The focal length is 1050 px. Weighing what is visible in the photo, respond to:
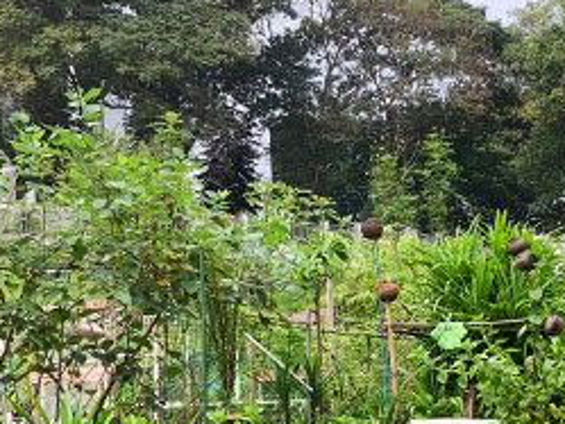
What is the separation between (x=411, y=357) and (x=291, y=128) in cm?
3174

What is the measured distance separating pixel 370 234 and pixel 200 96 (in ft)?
94.2

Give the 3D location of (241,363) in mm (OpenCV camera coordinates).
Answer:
(-239, 912, 6352)

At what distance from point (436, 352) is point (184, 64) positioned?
28.3 meters

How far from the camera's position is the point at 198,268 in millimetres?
5409

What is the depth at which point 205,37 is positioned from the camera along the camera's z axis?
1279 inches

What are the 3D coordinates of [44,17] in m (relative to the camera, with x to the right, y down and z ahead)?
(-7.02, -5.80, 32.96)

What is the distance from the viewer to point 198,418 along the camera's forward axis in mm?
4626

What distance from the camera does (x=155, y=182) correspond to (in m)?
5.16

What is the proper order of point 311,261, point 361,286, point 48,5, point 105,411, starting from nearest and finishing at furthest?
point 105,411, point 311,261, point 361,286, point 48,5

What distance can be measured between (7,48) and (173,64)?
4.78 meters

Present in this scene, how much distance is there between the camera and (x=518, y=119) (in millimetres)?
36430

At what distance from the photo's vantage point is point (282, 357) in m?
6.58

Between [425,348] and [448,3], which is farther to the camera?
[448,3]

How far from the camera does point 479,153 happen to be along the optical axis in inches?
1460

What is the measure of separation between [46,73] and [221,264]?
27.2 meters

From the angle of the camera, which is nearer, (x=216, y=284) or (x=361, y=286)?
(x=216, y=284)

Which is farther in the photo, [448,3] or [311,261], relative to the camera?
[448,3]

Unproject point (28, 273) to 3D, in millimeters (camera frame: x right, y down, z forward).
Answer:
(-1151, 285, 4993)

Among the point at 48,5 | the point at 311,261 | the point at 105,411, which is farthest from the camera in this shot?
the point at 48,5

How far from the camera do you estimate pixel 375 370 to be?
6753 mm

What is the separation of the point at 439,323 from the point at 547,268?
66cm

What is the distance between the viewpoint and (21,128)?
17.5ft
